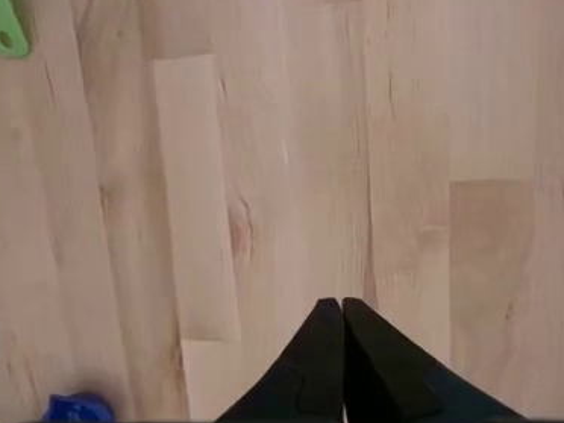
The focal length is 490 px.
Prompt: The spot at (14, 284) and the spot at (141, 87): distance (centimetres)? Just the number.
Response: 18.4

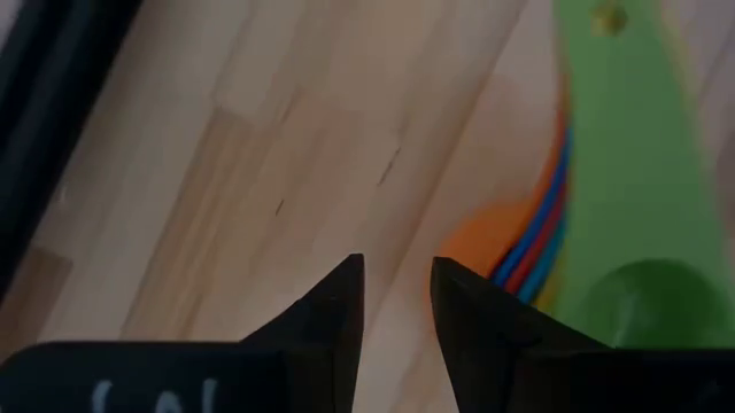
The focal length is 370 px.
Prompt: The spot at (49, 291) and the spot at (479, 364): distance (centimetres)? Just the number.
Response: 15.6

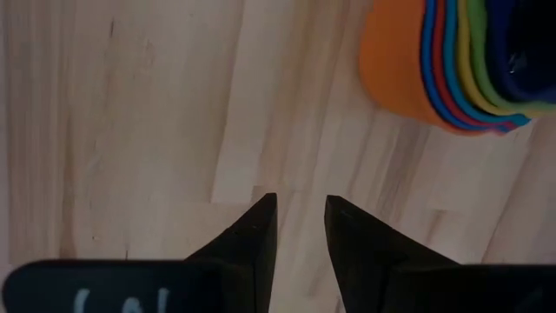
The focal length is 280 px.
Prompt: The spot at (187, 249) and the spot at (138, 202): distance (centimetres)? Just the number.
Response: 3.9

